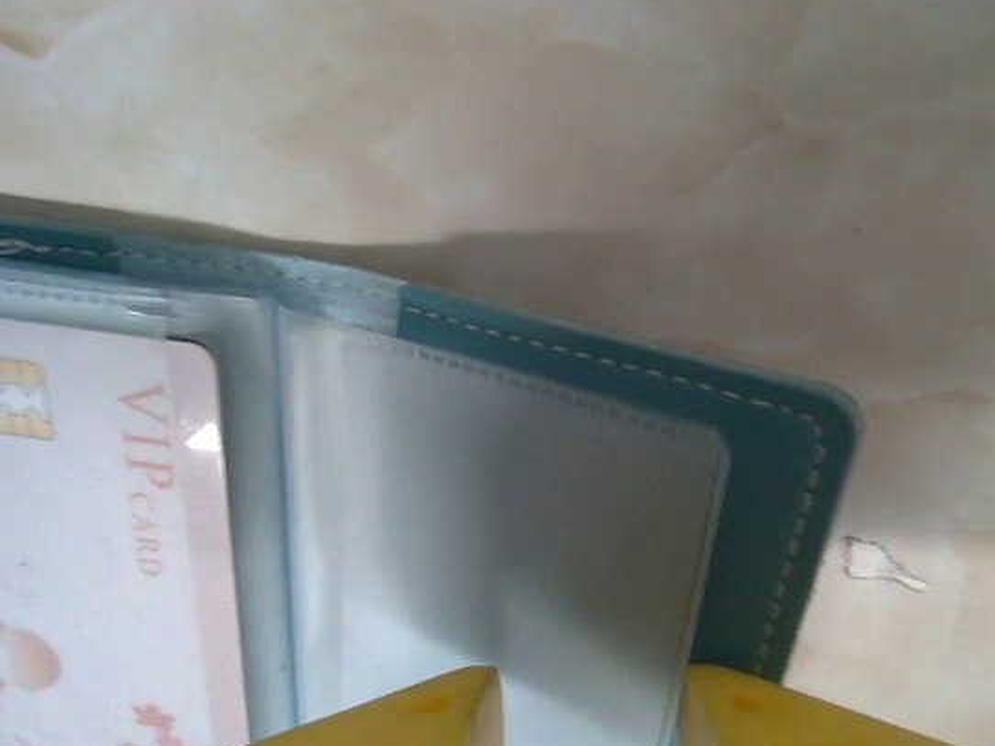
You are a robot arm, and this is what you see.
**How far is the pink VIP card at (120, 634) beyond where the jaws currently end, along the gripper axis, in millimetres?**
17 millimetres

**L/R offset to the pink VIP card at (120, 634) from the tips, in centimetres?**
left: 7 centimetres

